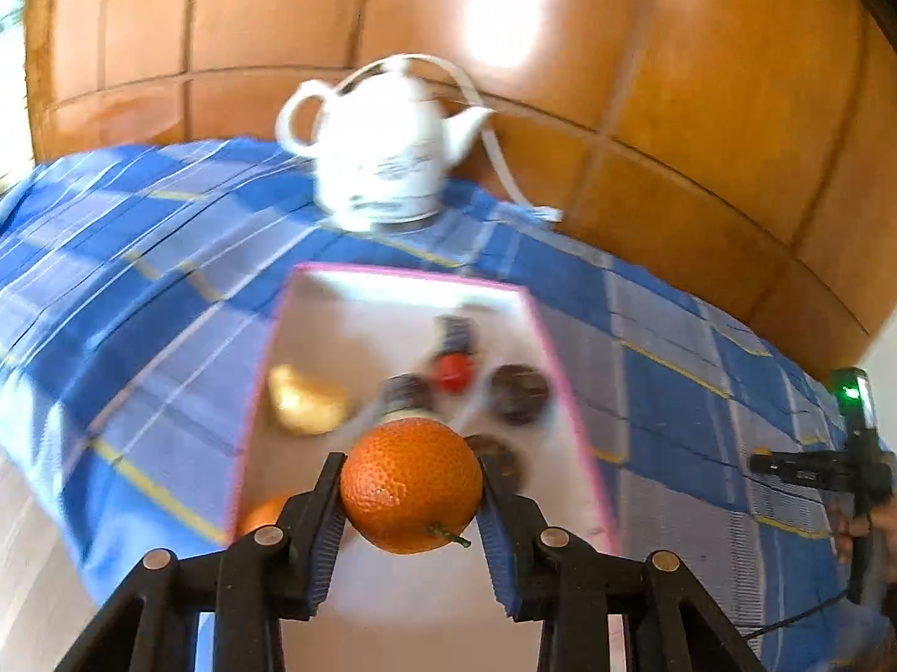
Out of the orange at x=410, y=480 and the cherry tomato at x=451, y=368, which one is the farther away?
cherry tomato

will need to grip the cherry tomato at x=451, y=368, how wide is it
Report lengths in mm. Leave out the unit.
26

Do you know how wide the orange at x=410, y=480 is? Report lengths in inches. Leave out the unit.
1.5

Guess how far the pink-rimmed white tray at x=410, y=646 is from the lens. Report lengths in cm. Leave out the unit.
14.4

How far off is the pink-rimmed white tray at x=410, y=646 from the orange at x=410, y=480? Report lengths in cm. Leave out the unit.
11.8

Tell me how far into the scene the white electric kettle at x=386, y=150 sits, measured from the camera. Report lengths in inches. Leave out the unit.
13.4

